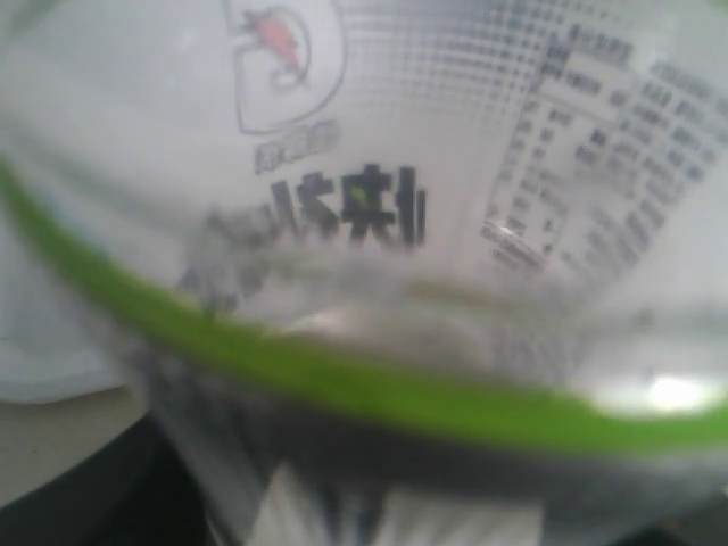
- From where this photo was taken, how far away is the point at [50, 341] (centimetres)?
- 19.2 cm.
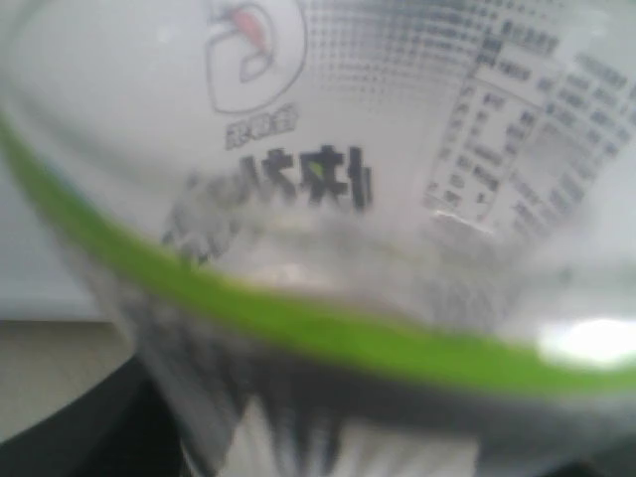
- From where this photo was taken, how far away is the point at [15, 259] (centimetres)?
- 17.3 cm.
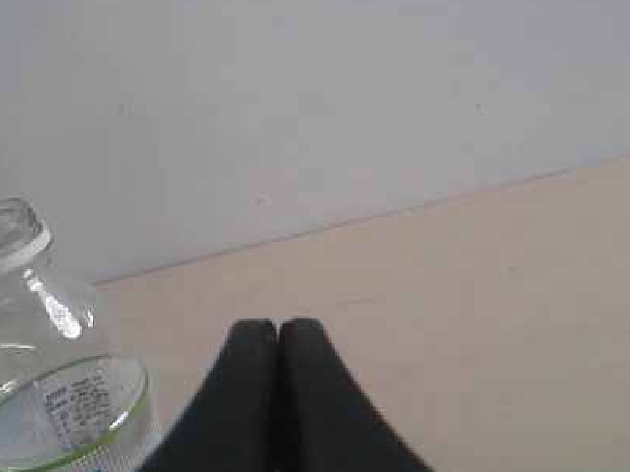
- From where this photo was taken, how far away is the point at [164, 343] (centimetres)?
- 62.7 cm.
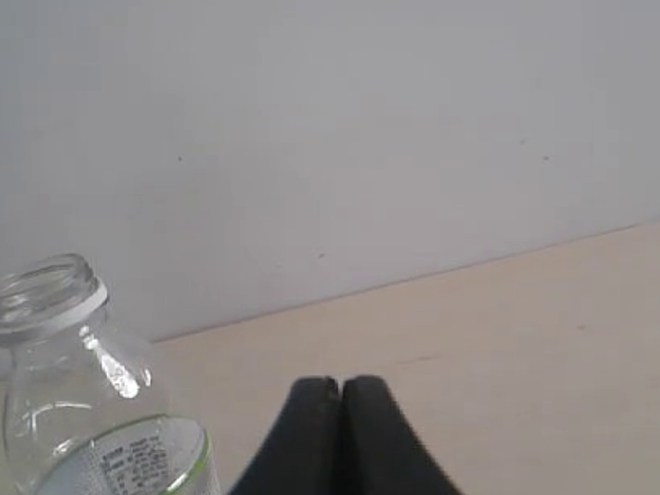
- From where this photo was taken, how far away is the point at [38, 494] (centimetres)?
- 28.8 cm.
